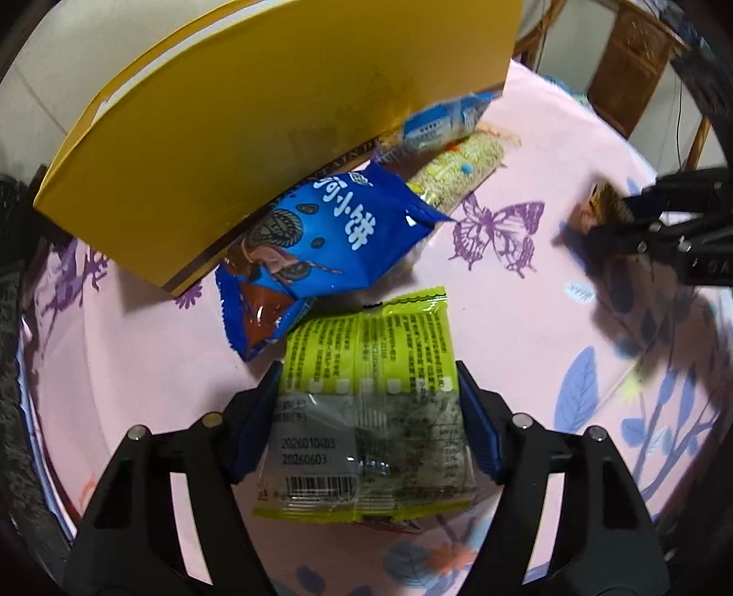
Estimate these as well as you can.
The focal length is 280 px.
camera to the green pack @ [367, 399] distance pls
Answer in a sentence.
The distance from the camera to the green pack @ [367, 399] is 3.7 inches.
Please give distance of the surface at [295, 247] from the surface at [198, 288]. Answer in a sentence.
The surface at [295, 247] and the surface at [198, 288] are 3.6 inches apart.
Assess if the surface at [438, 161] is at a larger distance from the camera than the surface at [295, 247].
yes
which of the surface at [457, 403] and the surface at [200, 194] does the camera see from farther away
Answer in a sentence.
Depth comparison of the surface at [457, 403] and the surface at [200, 194]: the farther is the surface at [200, 194].
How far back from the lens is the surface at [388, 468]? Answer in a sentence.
Relative to the camera, the surface at [388, 468] sits at a depth of 3.1 inches.
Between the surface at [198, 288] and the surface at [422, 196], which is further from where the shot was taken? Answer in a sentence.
Between the surface at [422, 196] and the surface at [198, 288], the object deeper in the scene is the surface at [198, 288].
